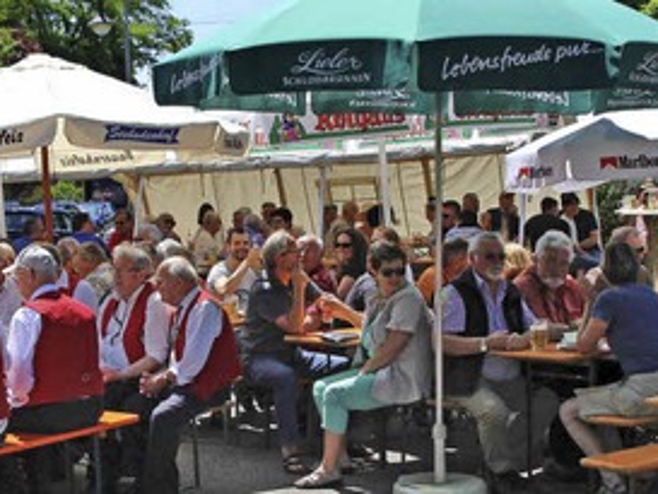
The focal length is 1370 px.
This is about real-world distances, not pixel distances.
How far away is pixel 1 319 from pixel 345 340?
2.01 metres

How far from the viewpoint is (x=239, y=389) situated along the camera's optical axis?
8790mm

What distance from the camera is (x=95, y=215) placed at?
107 ft

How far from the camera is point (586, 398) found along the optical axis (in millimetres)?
6936

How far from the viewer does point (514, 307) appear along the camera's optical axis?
813cm

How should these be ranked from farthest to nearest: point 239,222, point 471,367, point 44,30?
point 44,30 > point 239,222 > point 471,367

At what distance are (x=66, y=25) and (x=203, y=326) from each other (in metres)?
39.0

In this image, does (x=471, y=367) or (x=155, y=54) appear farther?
(x=155, y=54)

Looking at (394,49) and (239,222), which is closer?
(394,49)

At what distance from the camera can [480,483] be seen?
23.2ft

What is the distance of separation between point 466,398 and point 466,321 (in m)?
0.42

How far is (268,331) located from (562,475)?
1838 mm

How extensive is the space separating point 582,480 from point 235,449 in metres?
2.19

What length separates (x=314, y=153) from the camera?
67.4ft

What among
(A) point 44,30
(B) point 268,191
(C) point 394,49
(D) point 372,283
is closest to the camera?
(C) point 394,49

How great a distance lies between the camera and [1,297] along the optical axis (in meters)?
7.77

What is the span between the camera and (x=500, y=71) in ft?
19.0

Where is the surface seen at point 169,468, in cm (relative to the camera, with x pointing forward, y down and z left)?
(709, 116, 83)

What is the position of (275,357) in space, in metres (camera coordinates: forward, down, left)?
(8.01, 0.65, 0.31)

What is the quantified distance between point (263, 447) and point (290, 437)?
0.76 m

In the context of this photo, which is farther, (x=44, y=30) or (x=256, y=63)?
(x=44, y=30)

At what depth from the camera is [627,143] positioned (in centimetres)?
939

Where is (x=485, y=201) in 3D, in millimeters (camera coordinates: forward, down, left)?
(22979, -759, -2579)
